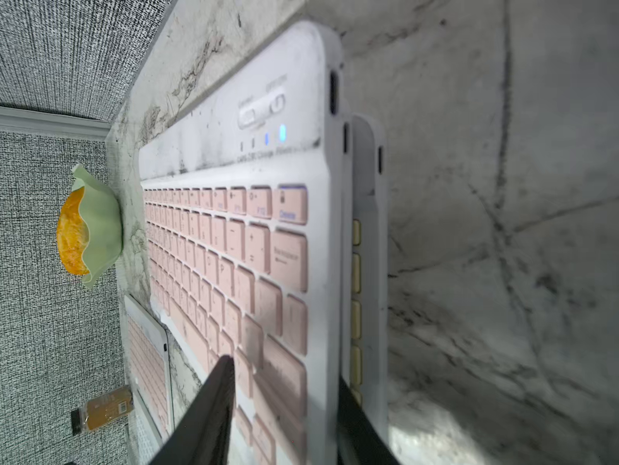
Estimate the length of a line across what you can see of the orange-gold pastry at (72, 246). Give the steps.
True size ≈ 13.5 cm
Edge pixels: (69, 195), (75, 274)
Apparent size = √((75 − 69)² + (274 − 195)²) = 79 px
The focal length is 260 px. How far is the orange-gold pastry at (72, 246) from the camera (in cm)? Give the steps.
Depth = focal length × true size / apparent size = 260 × 13.5 / 79 = 44.4 cm
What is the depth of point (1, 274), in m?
0.573
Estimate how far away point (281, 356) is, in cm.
7.8
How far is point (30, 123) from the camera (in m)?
0.569
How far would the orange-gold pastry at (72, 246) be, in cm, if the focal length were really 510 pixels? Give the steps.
Depth = focal length × true size / apparent size = 510 × 13.5 / 79 = 87.2 cm
